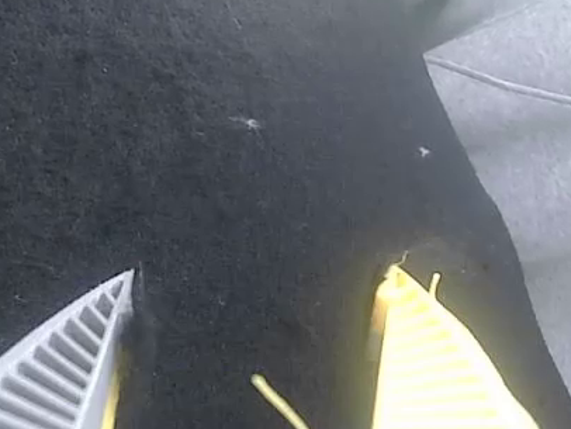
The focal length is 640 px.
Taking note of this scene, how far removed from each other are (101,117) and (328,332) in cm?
12.9

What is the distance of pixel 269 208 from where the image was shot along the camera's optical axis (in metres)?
0.26

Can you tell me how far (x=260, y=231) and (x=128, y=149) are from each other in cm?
6.7

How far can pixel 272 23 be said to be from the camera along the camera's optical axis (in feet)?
1.00

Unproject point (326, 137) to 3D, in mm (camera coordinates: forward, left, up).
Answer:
(313, -20, 38)

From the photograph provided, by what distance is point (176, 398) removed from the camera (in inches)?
7.77

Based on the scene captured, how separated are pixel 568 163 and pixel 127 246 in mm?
422

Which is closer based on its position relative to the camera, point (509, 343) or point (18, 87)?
point (18, 87)

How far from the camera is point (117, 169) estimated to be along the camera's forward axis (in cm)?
20.2

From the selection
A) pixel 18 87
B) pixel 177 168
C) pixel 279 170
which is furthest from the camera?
pixel 279 170

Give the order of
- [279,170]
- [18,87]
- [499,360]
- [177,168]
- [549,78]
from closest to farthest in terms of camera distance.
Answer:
[18,87], [177,168], [279,170], [499,360], [549,78]

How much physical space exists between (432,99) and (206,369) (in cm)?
28.2

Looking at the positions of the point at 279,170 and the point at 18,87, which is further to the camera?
the point at 279,170

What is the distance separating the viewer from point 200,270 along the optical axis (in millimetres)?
220

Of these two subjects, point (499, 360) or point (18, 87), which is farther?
point (499, 360)

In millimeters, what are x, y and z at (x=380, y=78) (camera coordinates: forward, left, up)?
(381, -55, 80)

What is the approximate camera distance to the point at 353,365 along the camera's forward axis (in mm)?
276

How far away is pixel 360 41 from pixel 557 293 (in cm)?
31.2

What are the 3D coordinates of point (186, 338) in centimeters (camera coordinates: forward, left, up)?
(20.6, 3.2, -4.0)

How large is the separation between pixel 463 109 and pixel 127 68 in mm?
388

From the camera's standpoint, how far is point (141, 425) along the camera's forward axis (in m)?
0.18

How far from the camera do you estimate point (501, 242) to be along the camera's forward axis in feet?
1.44

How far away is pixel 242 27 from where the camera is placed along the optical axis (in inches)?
11.21
